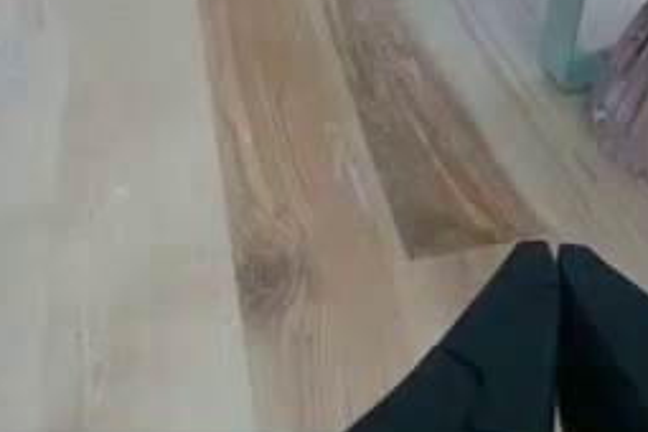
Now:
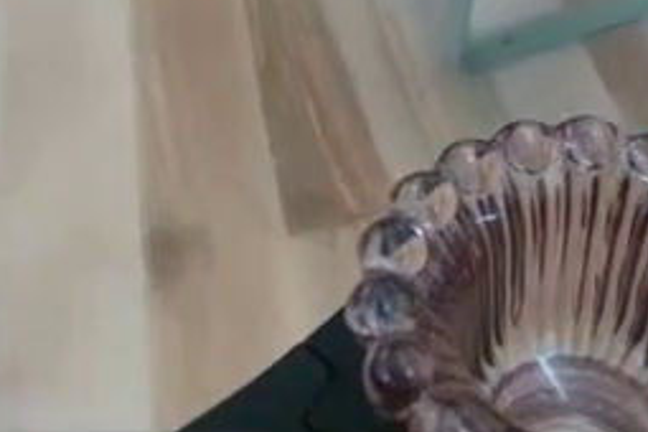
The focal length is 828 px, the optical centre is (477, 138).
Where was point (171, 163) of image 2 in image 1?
[260, 187]
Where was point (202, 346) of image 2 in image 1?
[314, 389]
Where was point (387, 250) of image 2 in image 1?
moved
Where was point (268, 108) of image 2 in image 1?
[367, 127]
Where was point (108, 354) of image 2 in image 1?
[195, 402]
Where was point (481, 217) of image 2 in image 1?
moved
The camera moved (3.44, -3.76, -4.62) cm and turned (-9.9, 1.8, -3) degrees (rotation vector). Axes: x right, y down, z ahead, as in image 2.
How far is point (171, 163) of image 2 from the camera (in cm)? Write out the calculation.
Same point in image 1: (260, 187)
Lens distortion: small
With the camera's turn undone = (260, 187) rotated by (9.9, -1.8, 3) degrees = (232, 31)
Shift in y = 31 − 163 = -132 px
Pixels from centre = 31 − 138 = -107 px
Depth = (focal length × move down − pixels from centre × move ahead) / shift = (828 × (-3.76) − (-107) × (-4.62)) / (-132) = (-3113.28 − 494.34) / (-132) = -3607.62 / (-132) = 27.3 cm
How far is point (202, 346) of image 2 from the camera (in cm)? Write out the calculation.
Same point in image 1: (314, 389)
Lens distortion: small
With the camera's turn undone = (314, 389) rotated by (9.9, -1.8, 3) degrees = (284, 231)
Shift in y = 231 − 346 = -115 px
Pixels from centre = 231 − 138 = 93 px
Depth = (focal length × move down − pixels from centre × move ahead) / shift = (828 × (-3.76) − 93 × (-4.62)) / (-115) = (-3113.28 − (-429.66)) / (-115) = -2683.62 / (-115) = 23.3 cm
